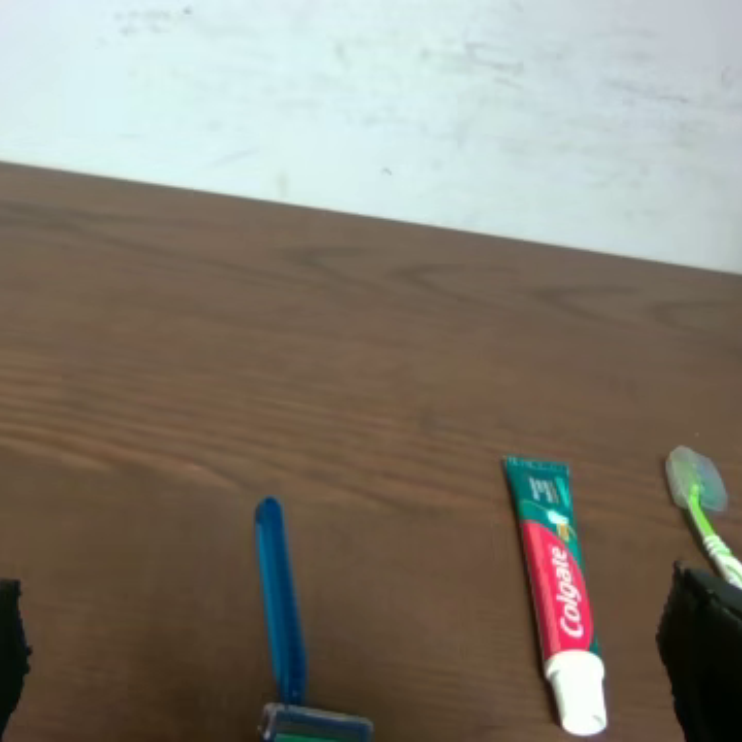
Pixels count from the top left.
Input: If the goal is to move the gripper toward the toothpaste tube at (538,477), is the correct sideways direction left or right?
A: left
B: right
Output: B
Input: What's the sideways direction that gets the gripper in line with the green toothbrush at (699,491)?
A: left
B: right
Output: B
